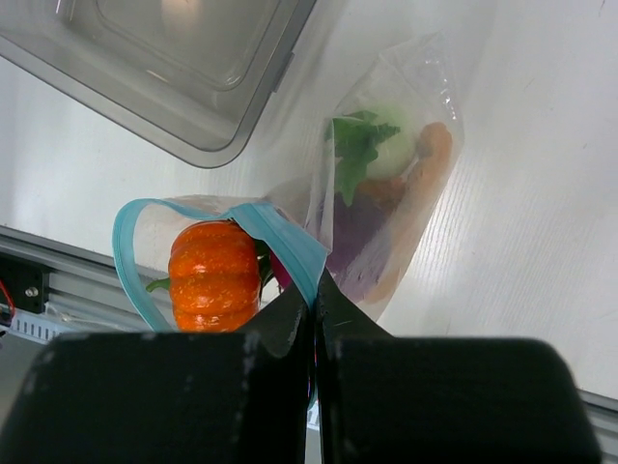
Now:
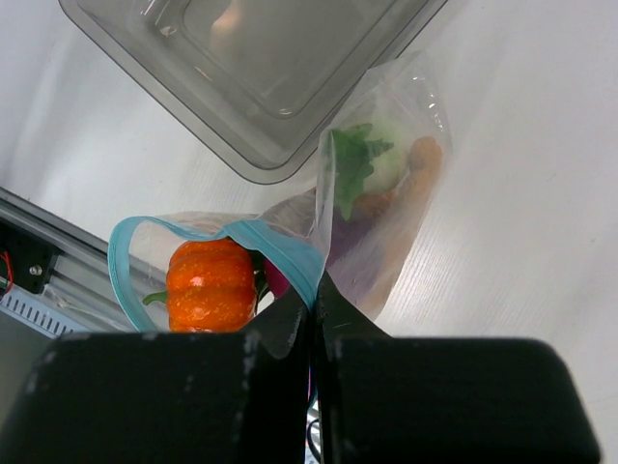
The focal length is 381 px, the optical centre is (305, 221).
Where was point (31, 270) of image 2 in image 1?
[27, 292]
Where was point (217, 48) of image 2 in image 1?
[145, 30]
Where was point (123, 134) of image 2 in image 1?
[76, 142]
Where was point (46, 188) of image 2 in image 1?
[18, 209]
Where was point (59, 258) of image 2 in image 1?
[51, 276]
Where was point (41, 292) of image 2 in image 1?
[43, 311]
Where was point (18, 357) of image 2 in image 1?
hidden
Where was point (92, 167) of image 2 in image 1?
[56, 181]
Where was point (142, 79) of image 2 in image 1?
[68, 83]
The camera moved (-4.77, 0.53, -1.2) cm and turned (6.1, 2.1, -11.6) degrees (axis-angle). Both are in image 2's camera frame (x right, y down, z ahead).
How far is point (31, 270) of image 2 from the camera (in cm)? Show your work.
Same point in image 1: (27, 292)
Lens distortion: small
Corrected for the turn = (27, 292) rotated by (-6.1, -2.1, 11.6) degrees = (-14, 275)
Disparity in x = -14 - 31 = -45 px
Pixels from centre = -14 - 305 = -319 px
Depth = (focal length * move right - pixels from centre * move ahead) / disparity = (381 * (-4.77) - (-319) * (-1.2)) / (-45) = (-1817.37 - 382.8) / (-45) = -2200.17 / (-45) = 48.9 cm
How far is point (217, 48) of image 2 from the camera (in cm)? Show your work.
Same point in image 1: (145, 30)
Lens distortion: small
Corrected for the turn = (145, 30) rotated by (-6.1, -2.1, 11.6) degrees = (173, 48)
Disparity in x = 173 - 217 = -44 px
Pixels from centre = 173 - 305 = -132 px
Depth = (focal length * move right - pixels from centre * move ahead) / disparity = (381 * (-4.77) - (-132) * (-1.2)) / (-44) = (-1817.37 - 158.4) / (-44) = -1975.77 / (-44) = 44.9 cm
